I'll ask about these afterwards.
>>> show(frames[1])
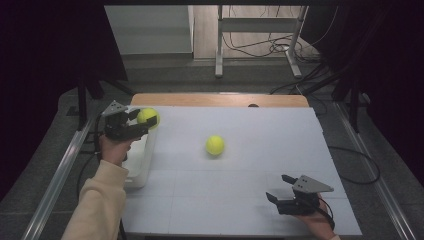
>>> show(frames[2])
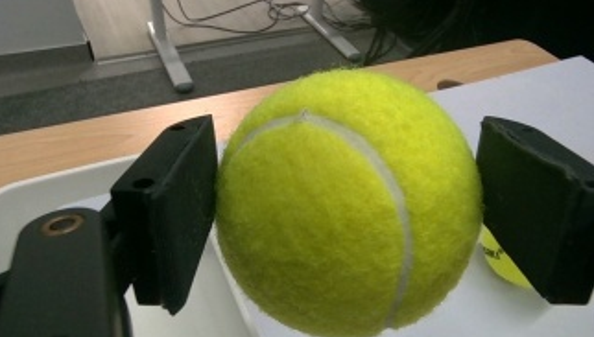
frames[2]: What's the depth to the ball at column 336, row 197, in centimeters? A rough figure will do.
Approximately 8 cm
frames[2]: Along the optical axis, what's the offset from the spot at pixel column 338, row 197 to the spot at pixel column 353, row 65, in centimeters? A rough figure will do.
Approximately 177 cm
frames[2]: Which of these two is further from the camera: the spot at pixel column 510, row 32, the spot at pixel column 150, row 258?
The spot at pixel column 510, row 32
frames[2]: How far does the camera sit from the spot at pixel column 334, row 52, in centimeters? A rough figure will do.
Approximately 195 cm
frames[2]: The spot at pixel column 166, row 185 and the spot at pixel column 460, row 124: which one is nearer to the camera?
The spot at pixel column 166, row 185
